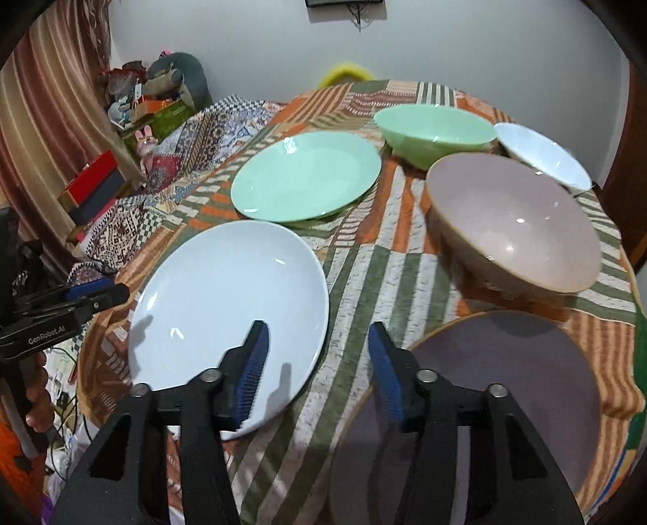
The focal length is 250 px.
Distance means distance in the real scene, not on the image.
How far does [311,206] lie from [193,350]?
6.87 inches

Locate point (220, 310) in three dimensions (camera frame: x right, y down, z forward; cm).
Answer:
(-8.1, 3.5, 19.8)

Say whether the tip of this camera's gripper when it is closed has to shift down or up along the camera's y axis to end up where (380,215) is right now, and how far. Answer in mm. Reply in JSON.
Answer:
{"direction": "up", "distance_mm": 79}

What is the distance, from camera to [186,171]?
0.735m

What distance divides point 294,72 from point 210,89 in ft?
1.958

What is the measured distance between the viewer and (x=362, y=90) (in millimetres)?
564

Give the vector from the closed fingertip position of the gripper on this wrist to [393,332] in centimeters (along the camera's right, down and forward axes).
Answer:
(4.8, 0.4, 2.1)

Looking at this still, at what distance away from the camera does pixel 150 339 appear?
0.187 metres

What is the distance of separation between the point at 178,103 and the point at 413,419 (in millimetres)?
1747

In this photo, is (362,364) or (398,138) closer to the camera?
(362,364)

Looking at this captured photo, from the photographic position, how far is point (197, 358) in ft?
0.569

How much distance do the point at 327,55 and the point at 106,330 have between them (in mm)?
1521

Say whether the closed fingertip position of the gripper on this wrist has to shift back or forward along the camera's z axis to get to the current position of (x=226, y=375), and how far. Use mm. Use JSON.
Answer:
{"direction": "back", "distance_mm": 51}

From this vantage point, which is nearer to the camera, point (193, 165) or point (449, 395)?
point (449, 395)

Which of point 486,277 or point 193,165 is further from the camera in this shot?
point 193,165

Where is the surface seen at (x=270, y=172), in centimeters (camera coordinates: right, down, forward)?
(-6.2, -12.7, 31.1)

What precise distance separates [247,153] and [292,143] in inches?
3.25

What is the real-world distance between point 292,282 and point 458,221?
5.55 inches

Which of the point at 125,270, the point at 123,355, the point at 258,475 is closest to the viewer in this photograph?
the point at 258,475

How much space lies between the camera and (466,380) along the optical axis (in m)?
0.115

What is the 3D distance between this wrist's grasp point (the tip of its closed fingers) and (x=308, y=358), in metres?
0.025

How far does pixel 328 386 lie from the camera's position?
139 mm

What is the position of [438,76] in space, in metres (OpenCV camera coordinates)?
(0.680, -1.069, 0.958)

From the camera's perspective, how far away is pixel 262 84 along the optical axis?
121.0cm

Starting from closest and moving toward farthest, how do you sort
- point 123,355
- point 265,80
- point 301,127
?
point 123,355
point 301,127
point 265,80

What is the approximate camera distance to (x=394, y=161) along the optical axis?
0.783 feet

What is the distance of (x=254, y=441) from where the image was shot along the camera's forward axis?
126mm
